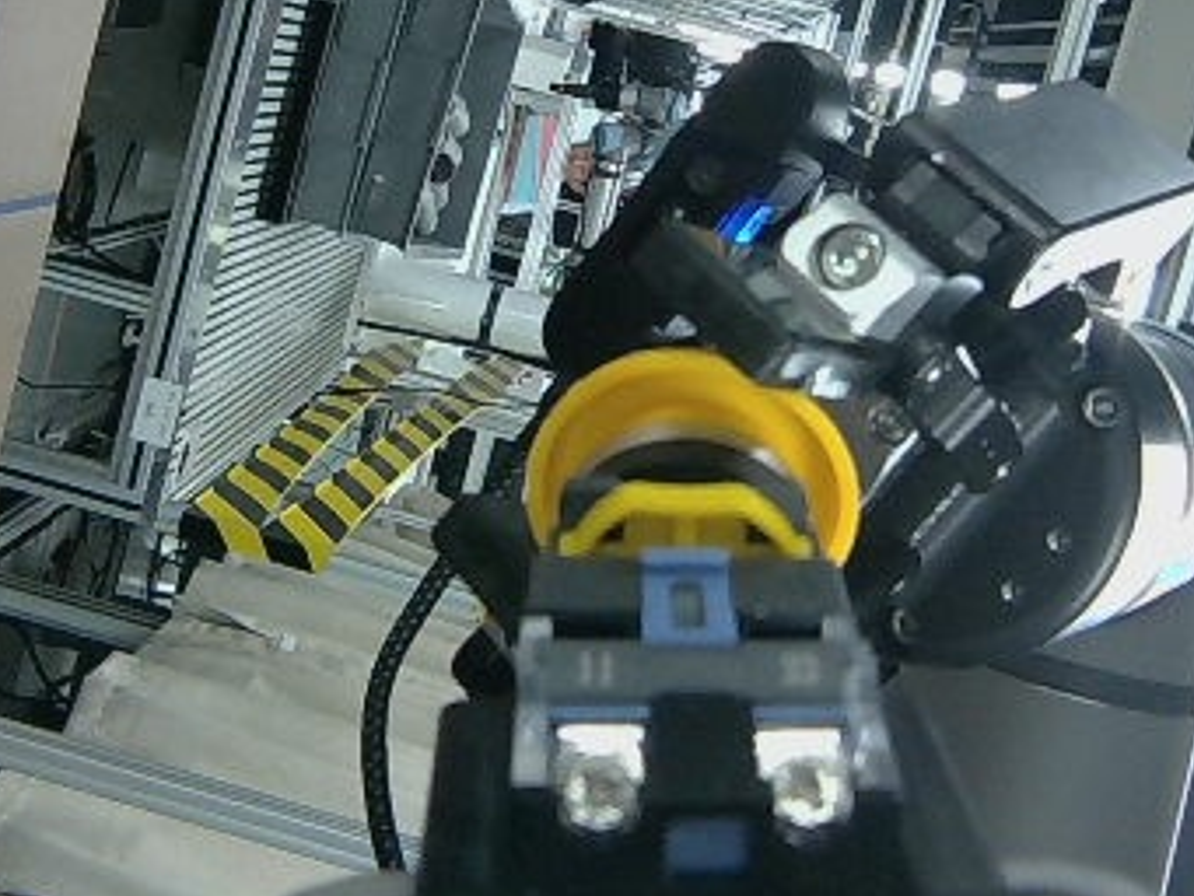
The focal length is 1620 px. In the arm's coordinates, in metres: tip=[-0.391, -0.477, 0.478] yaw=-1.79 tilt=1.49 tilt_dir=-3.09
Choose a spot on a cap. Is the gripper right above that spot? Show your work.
Cap: pixel (688, 449)
Where the gripper would land: left of the image
Error right in the image ~ 0.033 m
Error up in the image ~ -0.024 m
Image right, in the arm's axes = (cos(yaw), sin(yaw)) = (cos(-1.79), sin(-1.79)) = (-0.217, -0.976)
Image up, in the arm's axes = (-sin(yaw), cos(yaw)) = (0.976, -0.217)
Move = error right * image right + error up * image up = 0.033 * (-0.217, -0.976) + (-0.024) * (0.976, -0.217) = (-0.031, -0.027) m
New position = tip + move = (-0.391, -0.477) + (-0.031, -0.027) = (-0.422, -0.504) m
Distance to move = sqrt((-0.031)**2 + (-0.027)**2) = 0.041 m
Lined up (within 0.02 m)? 0.041 >= 0.02, so no
